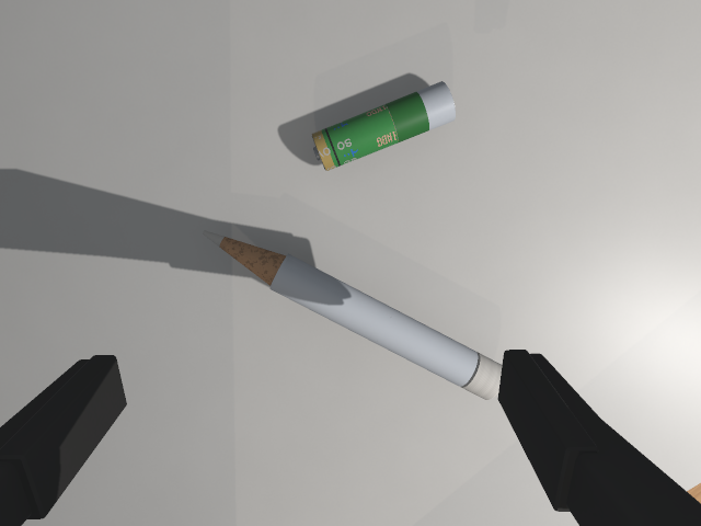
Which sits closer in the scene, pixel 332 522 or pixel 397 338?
pixel 397 338

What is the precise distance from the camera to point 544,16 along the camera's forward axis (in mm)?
158

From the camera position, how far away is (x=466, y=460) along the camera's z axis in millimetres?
182

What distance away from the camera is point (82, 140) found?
6.52 inches

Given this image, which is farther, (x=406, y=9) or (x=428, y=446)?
(x=428, y=446)

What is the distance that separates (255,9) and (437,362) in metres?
0.145

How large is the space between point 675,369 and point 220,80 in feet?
0.695

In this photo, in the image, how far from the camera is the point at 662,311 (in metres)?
0.173

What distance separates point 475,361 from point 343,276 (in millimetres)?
60

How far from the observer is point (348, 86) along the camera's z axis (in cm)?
16.2

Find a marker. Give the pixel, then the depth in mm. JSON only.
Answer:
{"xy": [368, 317], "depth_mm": 159}

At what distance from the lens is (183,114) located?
0.538 ft

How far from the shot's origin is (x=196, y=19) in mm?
159

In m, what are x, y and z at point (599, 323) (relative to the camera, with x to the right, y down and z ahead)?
(0.100, 0.024, 0.174)

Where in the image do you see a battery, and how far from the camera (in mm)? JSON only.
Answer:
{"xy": [385, 126], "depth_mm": 150}

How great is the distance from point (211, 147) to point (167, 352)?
0.276 ft

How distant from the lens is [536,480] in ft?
0.601

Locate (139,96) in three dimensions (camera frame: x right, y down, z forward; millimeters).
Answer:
(-79, -62, 163)
